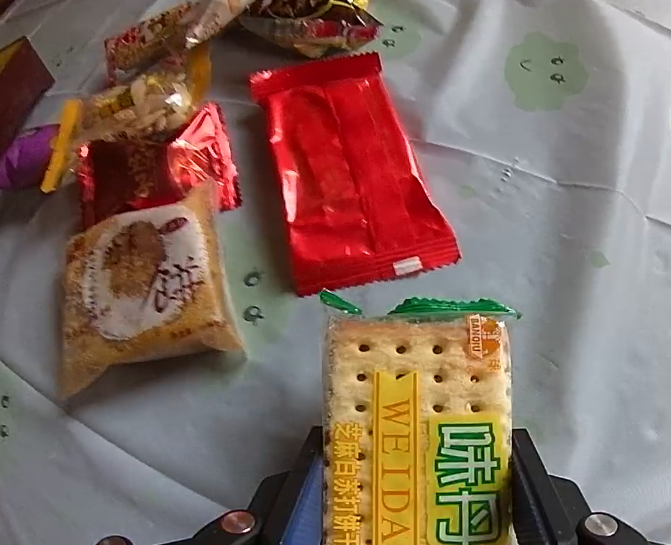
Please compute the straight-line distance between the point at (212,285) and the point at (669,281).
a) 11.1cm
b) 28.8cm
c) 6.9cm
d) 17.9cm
d) 17.9cm
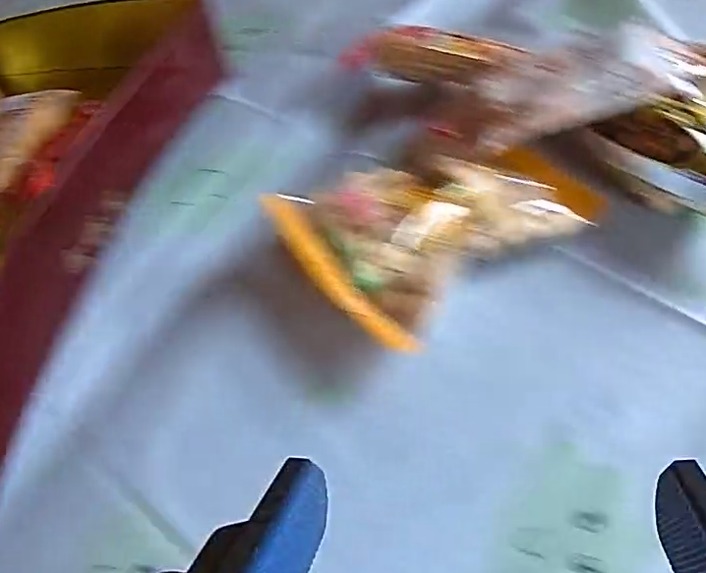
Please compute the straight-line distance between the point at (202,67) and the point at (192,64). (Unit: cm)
0.9cm
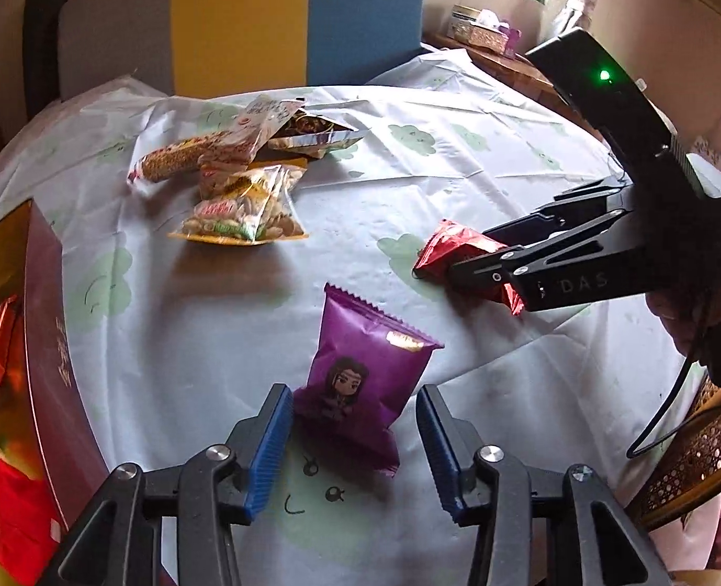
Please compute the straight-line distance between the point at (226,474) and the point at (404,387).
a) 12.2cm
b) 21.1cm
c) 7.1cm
c) 7.1cm
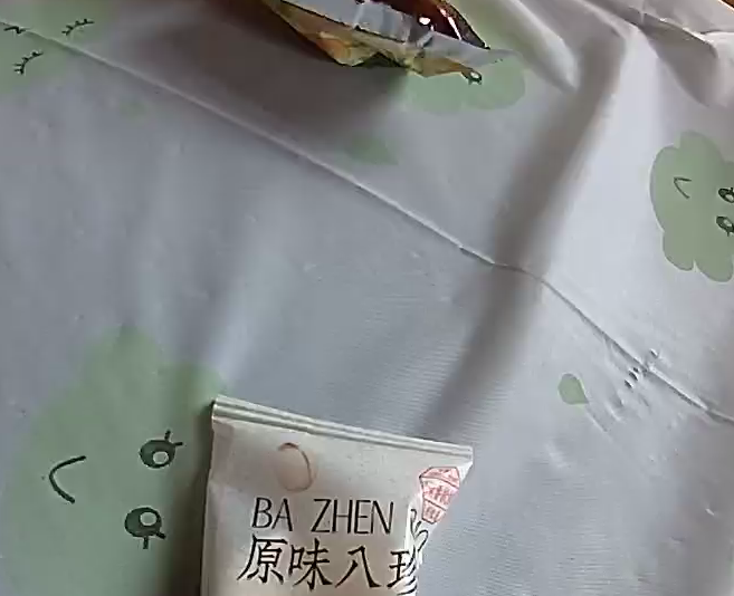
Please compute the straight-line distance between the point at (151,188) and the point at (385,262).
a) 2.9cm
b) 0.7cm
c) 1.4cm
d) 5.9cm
d) 5.9cm
